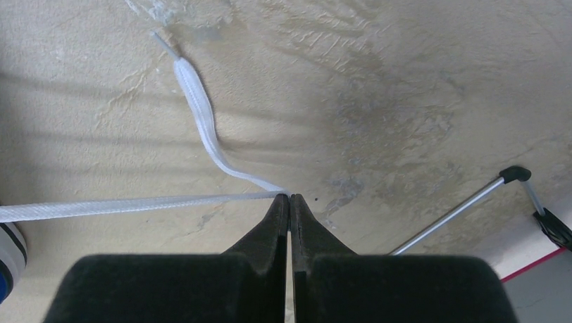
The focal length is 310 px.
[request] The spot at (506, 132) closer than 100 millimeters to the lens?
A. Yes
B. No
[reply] B. No
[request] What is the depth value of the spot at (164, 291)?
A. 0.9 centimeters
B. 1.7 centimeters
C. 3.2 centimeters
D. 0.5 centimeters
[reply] C. 3.2 centimeters
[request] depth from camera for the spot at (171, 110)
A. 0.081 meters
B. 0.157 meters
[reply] B. 0.157 meters
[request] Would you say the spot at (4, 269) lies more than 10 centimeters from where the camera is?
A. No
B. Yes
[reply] B. Yes
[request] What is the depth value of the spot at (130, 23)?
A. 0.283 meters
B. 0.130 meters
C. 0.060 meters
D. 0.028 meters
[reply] B. 0.130 meters
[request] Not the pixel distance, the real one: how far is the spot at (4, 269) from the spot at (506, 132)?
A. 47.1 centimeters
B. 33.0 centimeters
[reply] B. 33.0 centimeters
